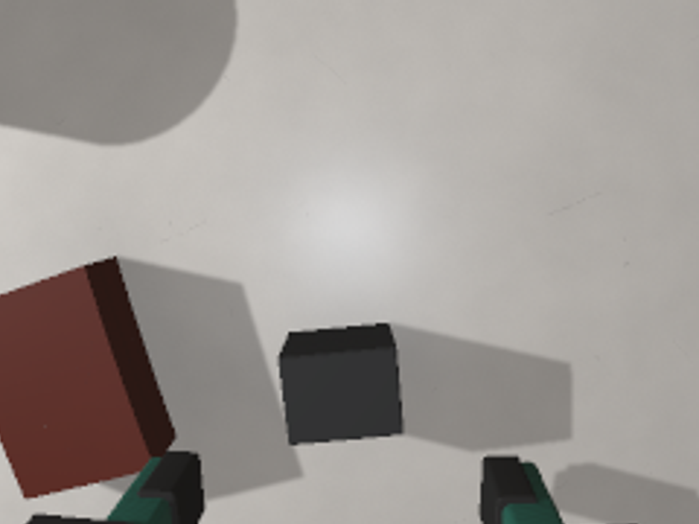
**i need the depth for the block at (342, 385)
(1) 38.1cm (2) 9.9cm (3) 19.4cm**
3

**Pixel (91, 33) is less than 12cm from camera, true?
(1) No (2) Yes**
1

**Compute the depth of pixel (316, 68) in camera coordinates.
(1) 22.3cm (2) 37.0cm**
1

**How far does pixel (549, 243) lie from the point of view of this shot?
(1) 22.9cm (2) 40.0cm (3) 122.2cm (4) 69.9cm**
1

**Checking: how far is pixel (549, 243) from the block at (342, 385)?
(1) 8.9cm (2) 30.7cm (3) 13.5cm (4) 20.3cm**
1

